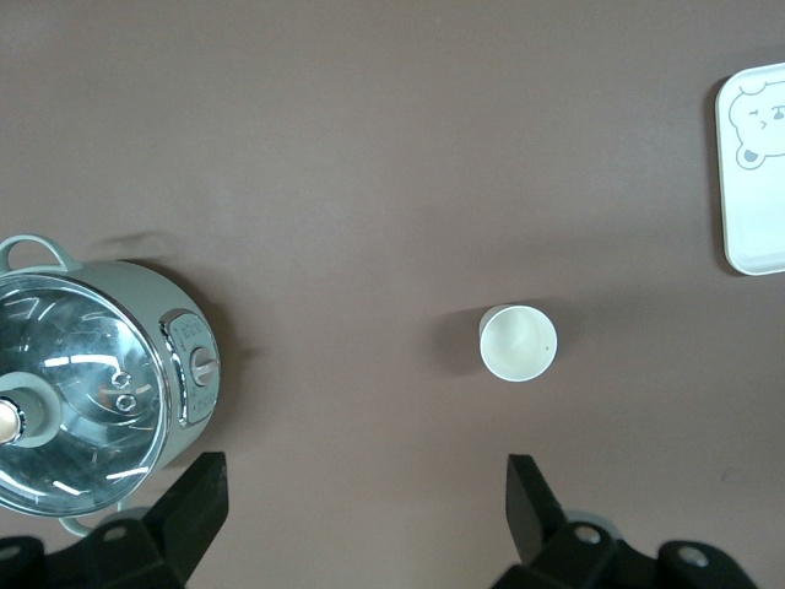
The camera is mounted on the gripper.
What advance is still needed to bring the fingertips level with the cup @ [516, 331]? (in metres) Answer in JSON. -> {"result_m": 0.365}
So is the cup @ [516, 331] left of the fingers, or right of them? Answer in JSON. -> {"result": "right"}
